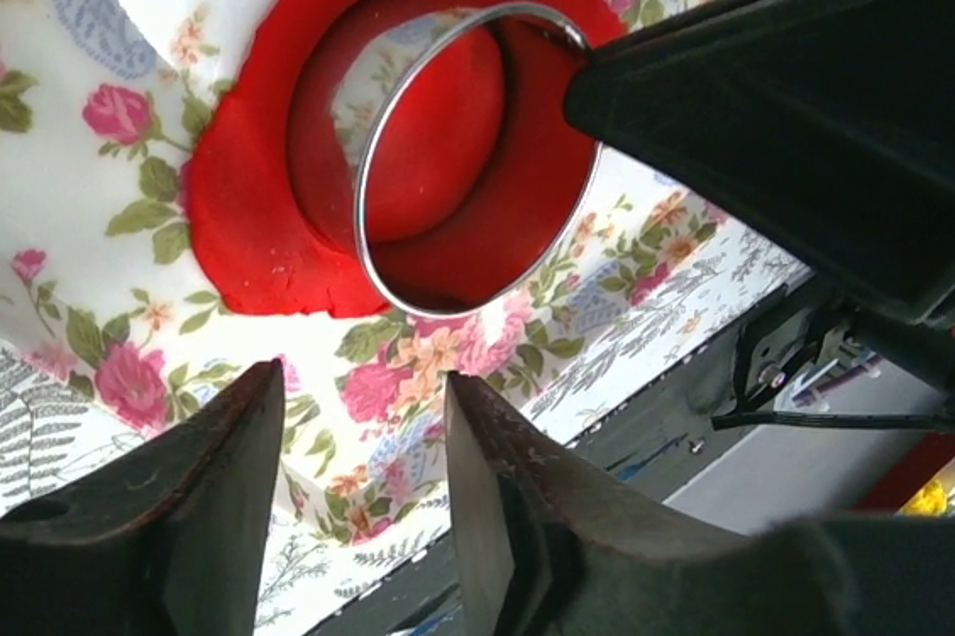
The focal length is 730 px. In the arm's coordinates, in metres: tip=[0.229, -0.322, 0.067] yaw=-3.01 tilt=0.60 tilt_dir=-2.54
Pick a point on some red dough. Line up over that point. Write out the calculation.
Red dough: pixel (276, 269)
Spot straight below the gripper: (264, 274)
Offset right in the image ≈ 0.003 m
Offset up in the image ≈ 0.001 m
Image right, in the arm's axes = (cos(yaw), sin(yaw)) = (cos(-3.01), sin(-3.01)) = (-0.991, -0.131)
Image up, in the arm's axes = (-sin(yaw), cos(yaw)) = (0.131, -0.991)
Move = offset right × image right + offset up × image up = 0.003 × (-0.991, -0.131) + 0.001 × (0.131, -0.991) = (-0.003, -0.001) m
Target = tip + move = (0.229, -0.322) + (-0.003, -0.001) = (0.226, -0.323) m
Length of the move = √((-0.003)² + (-0.001)²) = 0.003 m
Lined up before the move (within 0.02 m)? 0.003 < 0.02, so yes
